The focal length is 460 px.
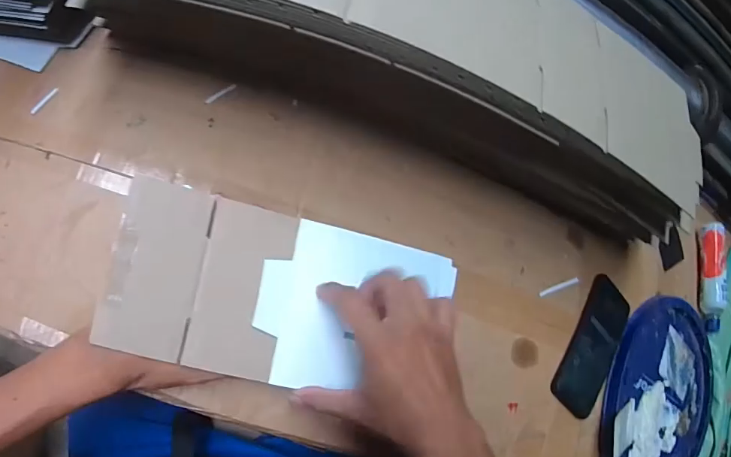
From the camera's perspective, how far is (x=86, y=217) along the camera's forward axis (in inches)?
14.17

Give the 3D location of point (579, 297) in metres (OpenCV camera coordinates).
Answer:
(0.271, 0.077, 0.527)

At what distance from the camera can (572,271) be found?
0.532m

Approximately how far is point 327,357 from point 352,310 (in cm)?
6.4

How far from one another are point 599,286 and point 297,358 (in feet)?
1.297

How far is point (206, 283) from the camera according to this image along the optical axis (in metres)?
0.348

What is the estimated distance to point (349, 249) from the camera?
40.9 cm

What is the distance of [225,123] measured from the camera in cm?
43.4

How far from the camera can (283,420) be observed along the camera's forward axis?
1.227 ft

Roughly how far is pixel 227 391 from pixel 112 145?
0.838 ft

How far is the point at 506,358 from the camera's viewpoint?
1.546 feet

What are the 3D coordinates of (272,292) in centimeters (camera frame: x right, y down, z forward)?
(-7.5, 5.2, 37.0)

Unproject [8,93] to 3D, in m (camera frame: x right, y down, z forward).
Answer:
(-0.369, -0.157, 0.371)

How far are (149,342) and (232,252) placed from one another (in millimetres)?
99

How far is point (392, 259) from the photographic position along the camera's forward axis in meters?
0.423

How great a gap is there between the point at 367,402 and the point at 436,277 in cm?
16.2

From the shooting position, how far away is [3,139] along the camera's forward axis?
35.2cm
